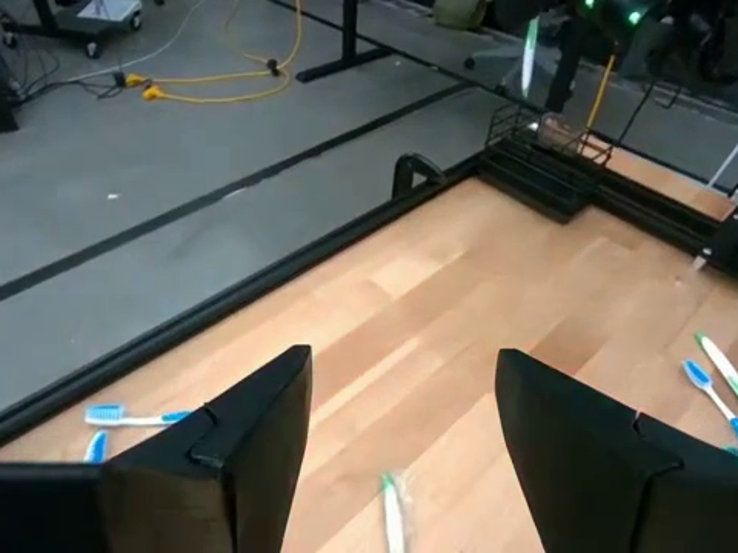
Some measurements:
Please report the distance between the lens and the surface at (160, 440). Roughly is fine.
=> 0.06m
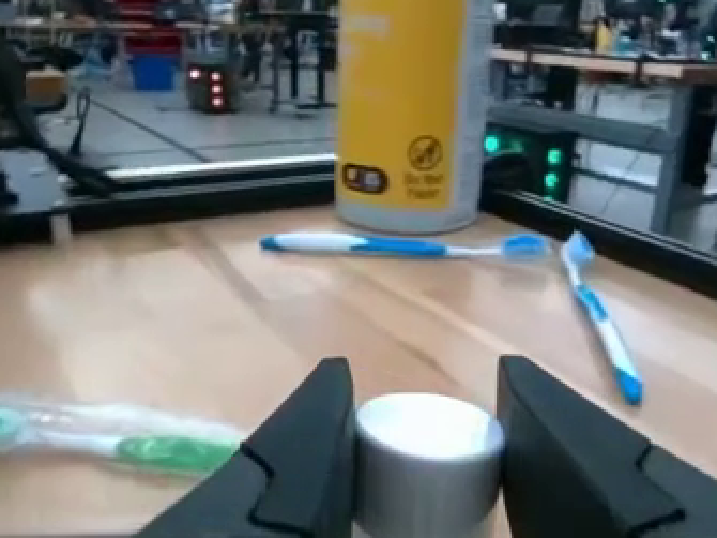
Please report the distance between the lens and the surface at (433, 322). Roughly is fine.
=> 0.35m
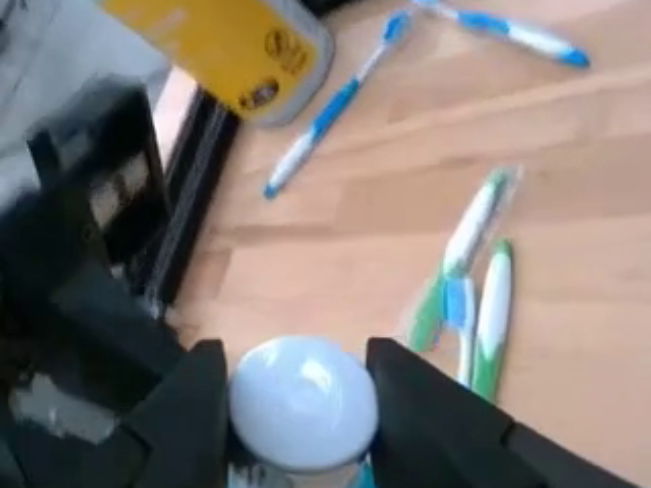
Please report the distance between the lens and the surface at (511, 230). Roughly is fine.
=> 0.39m
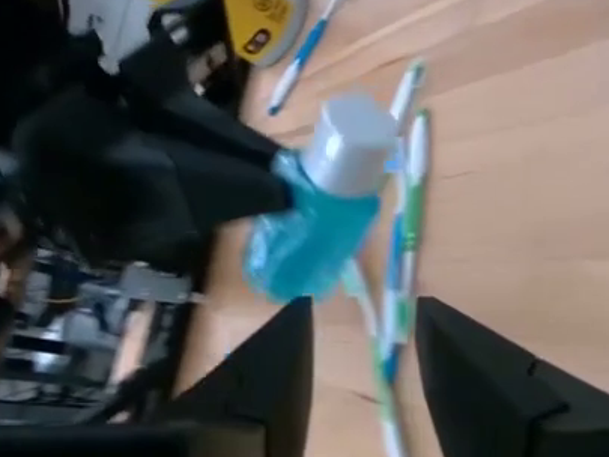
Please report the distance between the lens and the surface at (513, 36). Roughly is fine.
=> 0.35m
